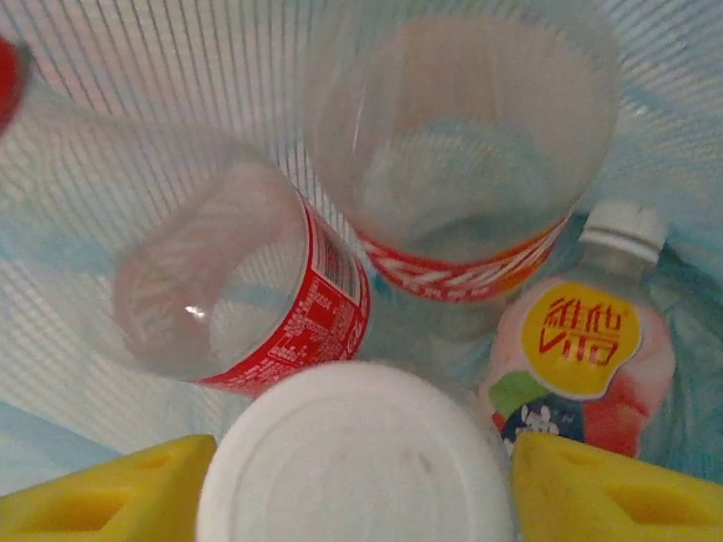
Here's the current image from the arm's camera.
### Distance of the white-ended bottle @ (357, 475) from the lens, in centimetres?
~7.4 cm

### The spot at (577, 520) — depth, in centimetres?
~6.7 cm

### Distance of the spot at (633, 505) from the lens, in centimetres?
~7.1 cm

